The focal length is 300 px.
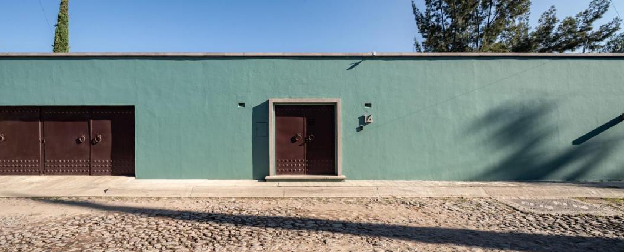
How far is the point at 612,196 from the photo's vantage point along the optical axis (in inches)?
278

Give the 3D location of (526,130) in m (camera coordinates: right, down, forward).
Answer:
(5.55, 0.12, 8.32)

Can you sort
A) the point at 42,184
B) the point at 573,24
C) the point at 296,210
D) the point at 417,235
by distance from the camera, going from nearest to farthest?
the point at 417,235 → the point at 296,210 → the point at 42,184 → the point at 573,24

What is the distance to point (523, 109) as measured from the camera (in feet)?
27.3

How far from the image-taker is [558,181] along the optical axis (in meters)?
8.32

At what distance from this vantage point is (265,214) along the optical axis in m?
5.27

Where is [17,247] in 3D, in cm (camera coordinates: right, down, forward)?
(-357, 148, 348)

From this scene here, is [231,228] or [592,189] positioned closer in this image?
[231,228]

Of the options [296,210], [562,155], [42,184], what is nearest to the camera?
[296,210]

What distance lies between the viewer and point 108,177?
778cm

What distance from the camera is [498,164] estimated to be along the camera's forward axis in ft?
27.2

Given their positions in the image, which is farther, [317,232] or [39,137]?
[39,137]

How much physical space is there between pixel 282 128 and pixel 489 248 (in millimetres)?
5262

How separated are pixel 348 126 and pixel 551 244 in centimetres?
469

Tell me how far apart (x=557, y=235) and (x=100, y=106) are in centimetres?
980

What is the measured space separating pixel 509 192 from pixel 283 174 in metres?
5.20

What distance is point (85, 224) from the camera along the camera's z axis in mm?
4401

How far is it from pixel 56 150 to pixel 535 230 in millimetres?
10720

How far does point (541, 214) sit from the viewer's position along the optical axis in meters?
5.55

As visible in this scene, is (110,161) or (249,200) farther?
(110,161)

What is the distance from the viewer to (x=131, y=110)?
7962mm

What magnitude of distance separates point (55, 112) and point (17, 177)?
1.91 metres

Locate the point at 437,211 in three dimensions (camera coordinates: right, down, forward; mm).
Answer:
(2244, 1550, 5671)
